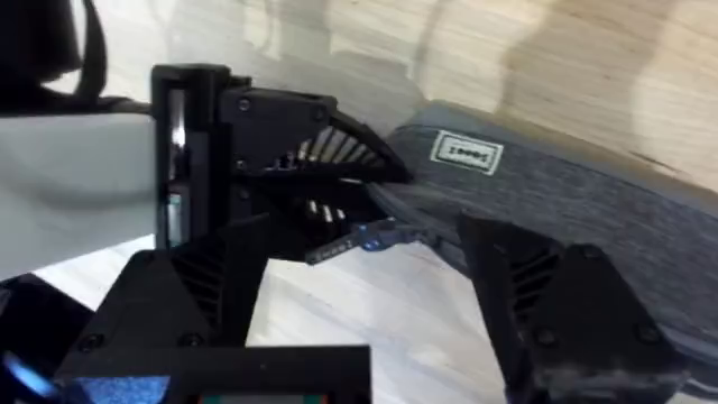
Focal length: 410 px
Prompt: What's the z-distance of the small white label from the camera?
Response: 23.4 cm

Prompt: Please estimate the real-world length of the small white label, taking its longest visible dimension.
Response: 3.7 cm

